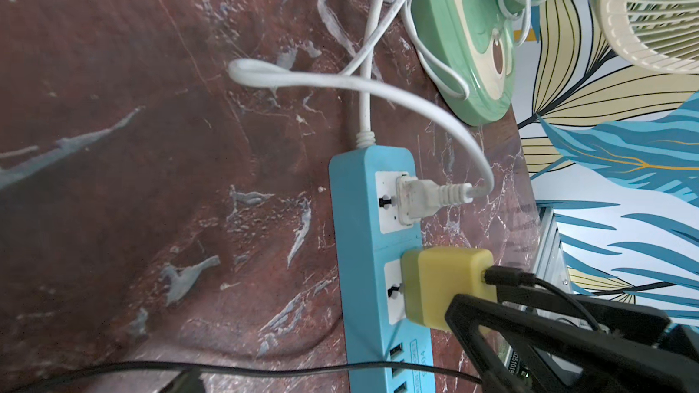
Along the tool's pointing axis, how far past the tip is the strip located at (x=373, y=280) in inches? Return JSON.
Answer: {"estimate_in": 2.6}
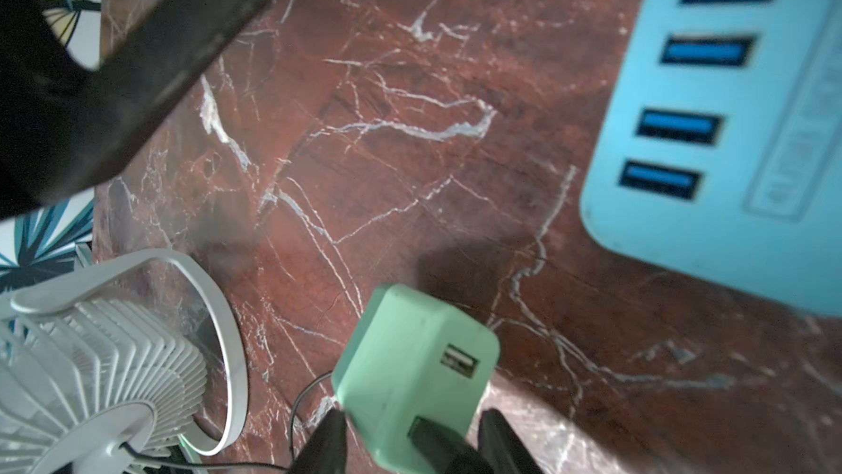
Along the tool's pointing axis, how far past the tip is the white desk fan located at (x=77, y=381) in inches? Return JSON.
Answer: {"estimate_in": 1.7}
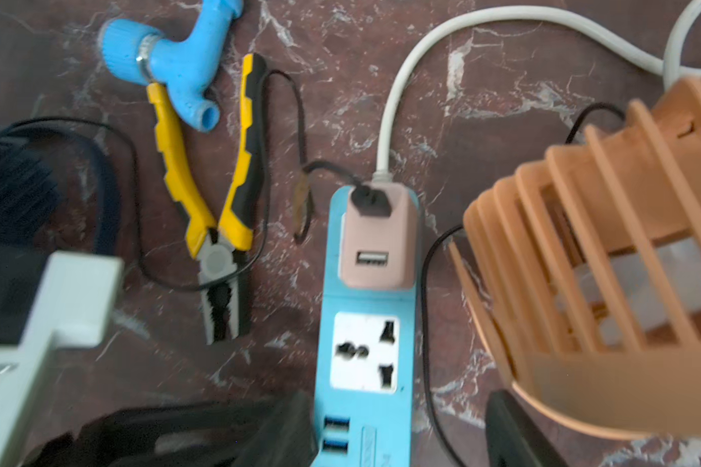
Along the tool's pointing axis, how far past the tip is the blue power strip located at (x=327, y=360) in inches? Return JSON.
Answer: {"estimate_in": 2.4}
